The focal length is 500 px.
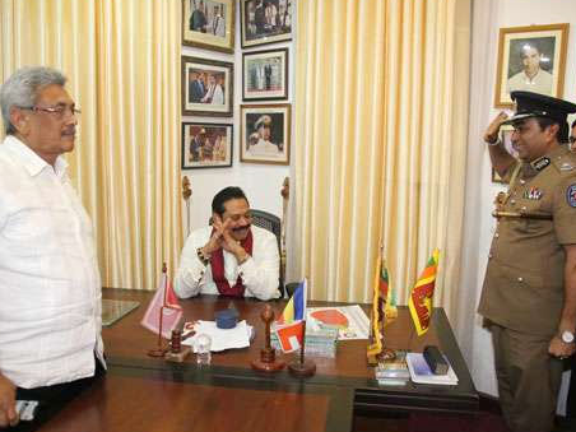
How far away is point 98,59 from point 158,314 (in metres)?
2.04

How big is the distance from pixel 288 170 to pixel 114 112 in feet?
4.31

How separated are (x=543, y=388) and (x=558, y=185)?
0.85 metres

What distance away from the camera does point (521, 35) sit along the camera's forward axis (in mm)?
2748

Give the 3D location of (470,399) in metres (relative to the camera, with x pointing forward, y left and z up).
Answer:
(1.49, -0.55, -0.55)

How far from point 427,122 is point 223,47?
5.79 ft

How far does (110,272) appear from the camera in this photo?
3.36 m

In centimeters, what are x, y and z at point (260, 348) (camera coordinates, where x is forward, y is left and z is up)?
(184, 10, -49)

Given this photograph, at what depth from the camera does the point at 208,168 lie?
13.0 ft

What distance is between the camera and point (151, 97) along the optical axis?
11.0 feet

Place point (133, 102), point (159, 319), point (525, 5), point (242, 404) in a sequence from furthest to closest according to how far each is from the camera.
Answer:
point (133, 102)
point (525, 5)
point (159, 319)
point (242, 404)

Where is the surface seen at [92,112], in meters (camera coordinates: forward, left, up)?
(3.18, 1.23, 0.65)

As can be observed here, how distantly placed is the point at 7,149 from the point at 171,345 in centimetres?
81

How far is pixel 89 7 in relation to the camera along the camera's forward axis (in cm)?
307

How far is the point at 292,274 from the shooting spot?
3623 mm

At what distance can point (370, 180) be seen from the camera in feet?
10.5

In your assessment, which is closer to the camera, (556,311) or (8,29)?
(556,311)

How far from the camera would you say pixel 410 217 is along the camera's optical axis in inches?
122

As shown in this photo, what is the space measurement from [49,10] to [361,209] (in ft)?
7.51

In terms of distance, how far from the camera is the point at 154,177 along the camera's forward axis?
3461 millimetres

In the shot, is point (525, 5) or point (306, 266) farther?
point (306, 266)

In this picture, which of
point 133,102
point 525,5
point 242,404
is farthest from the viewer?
point 133,102

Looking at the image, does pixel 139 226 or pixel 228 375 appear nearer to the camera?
pixel 228 375
